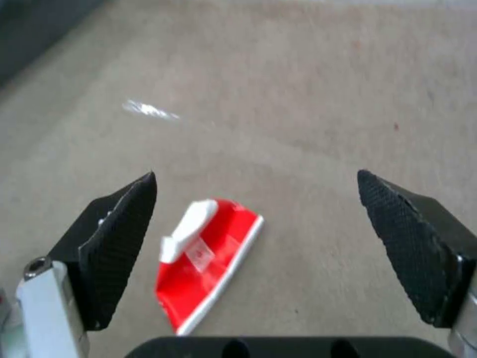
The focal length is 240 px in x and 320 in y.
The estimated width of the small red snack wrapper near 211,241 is 9.2 centimeters.
